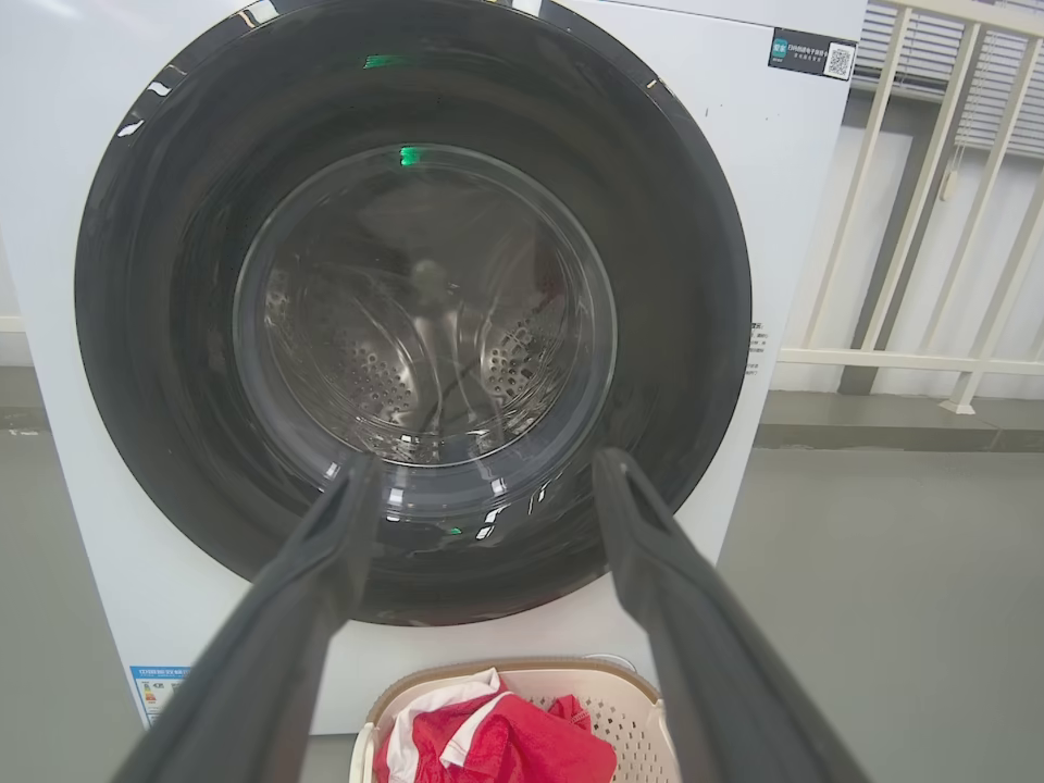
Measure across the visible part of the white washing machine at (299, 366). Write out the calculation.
Physical span ≈ 60.8 cm
Edge pixels: (36, 366), (772, 366)
Span in pixels = 772 - 36 = 736 px
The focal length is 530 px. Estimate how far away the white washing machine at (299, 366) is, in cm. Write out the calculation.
Depth = focal length · physical span / span in pixels = 530 · 60.8 / 736 = 43.8 cm
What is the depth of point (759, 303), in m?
0.429
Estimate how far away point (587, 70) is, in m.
0.333
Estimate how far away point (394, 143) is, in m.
0.380
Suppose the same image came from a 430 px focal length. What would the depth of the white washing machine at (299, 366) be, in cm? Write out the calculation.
Depth = focal length · physical span / span in pixels = 430 · 60.8 / 736 = 35.5 cm
